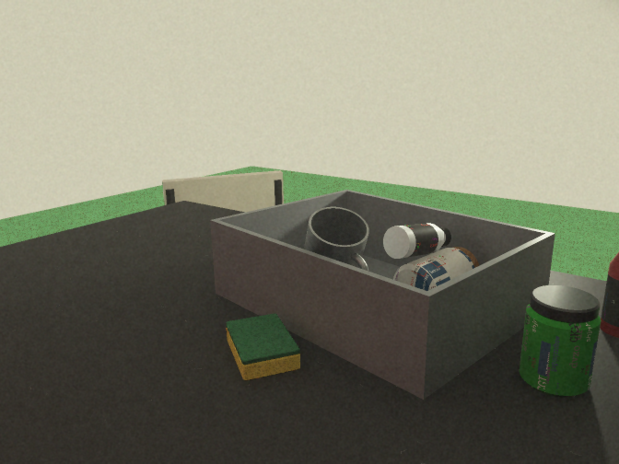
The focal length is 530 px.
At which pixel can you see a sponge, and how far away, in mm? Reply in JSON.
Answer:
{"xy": [262, 346], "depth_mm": 619}

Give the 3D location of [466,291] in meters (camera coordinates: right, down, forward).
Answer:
(0.173, 0.066, 0.571)

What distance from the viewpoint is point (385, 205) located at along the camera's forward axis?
3.023ft

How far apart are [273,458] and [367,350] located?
0.174m

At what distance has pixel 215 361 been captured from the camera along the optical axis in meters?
0.643

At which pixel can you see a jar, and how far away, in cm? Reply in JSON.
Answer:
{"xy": [560, 341], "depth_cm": 52.8}

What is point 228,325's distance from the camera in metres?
0.673

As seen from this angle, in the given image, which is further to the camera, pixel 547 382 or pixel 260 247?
pixel 260 247

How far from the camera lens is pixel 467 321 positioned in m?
0.588

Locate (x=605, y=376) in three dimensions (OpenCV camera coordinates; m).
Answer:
(0.341, 0.166, 0.587)

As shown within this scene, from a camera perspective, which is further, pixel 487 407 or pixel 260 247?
pixel 260 247

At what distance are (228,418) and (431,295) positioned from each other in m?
0.239

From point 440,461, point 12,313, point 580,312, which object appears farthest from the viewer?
point 12,313

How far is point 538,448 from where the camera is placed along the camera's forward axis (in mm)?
477

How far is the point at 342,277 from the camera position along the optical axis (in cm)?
61.1

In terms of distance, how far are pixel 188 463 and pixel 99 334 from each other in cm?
30.3

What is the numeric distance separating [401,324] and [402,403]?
0.271ft

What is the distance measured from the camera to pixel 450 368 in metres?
0.583

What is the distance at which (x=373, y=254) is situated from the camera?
968 millimetres
